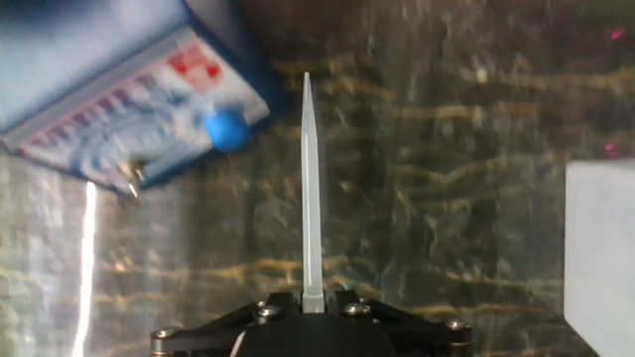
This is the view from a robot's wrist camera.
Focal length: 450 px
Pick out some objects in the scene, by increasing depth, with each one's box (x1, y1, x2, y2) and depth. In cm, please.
- blue and white box: [0, 0, 290, 193], 18.8 cm
- white box: [564, 160, 635, 357], 27.6 cm

